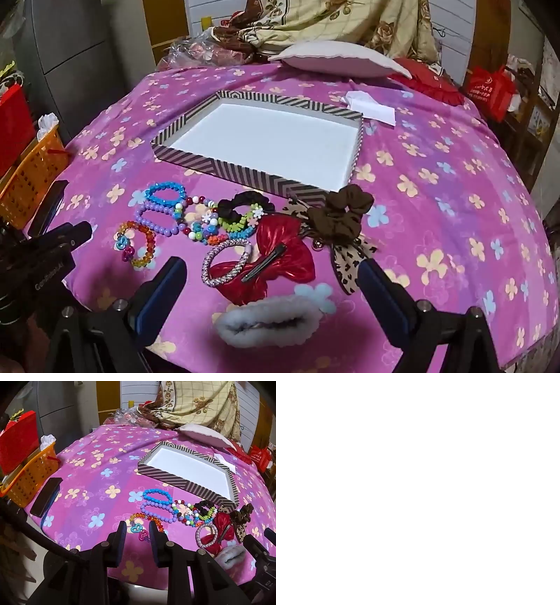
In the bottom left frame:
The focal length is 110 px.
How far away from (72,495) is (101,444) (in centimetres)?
35.0

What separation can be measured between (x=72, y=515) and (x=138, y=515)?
0.536 feet

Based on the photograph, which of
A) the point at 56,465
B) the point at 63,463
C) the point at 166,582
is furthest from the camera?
the point at 63,463

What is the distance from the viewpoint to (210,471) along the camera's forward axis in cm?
35.0

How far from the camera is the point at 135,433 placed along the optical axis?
59.9cm

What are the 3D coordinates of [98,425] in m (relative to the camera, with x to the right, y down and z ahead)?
(-0.599, -1.062, 1.232)

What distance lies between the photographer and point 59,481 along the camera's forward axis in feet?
0.946

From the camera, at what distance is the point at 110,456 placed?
0.370m

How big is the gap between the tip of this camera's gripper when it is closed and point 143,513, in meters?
0.103

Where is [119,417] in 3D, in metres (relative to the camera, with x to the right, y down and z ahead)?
(-0.161, -0.669, 0.703)

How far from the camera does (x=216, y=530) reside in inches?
7.02

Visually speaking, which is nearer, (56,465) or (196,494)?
(196,494)

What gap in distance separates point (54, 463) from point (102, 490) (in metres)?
0.285

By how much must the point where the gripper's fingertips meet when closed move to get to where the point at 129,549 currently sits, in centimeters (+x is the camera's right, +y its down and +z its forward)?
(-1.6, 6.5, 5.0)

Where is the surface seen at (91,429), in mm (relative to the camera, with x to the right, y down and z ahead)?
(-737, -1053, 1300)

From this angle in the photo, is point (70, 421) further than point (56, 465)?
Yes

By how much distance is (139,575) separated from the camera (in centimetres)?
14.9

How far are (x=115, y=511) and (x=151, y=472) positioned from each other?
0.490ft

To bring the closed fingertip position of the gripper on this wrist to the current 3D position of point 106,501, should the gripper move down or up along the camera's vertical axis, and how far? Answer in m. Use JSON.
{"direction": "up", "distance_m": 0.022}

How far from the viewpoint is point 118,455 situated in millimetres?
380

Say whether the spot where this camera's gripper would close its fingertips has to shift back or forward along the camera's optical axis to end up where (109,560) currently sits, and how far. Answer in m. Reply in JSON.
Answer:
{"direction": "back", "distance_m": 0.067}

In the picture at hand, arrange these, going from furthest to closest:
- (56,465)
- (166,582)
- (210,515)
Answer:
(56,465) > (210,515) > (166,582)

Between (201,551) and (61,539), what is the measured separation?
10.24 inches

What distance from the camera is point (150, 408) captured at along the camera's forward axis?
31.47 inches

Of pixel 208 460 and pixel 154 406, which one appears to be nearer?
pixel 208 460

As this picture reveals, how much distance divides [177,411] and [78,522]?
3.750ft

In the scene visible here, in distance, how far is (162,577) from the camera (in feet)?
0.479
